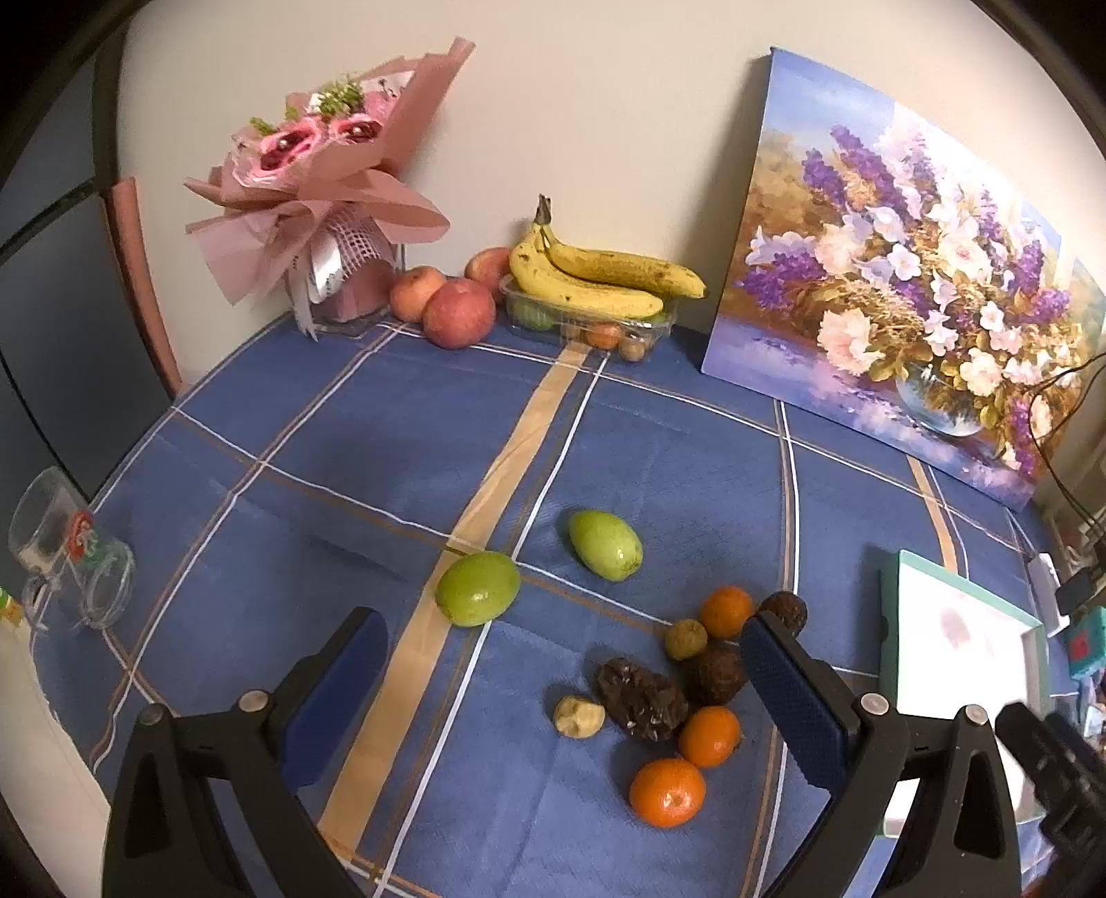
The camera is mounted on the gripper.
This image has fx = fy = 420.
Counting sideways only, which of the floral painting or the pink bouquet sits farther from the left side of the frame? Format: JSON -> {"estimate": "the floral painting"}
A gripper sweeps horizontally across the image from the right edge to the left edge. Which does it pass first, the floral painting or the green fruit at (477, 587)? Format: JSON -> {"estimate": "the floral painting"}
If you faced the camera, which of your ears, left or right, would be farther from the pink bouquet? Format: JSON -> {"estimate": "left"}
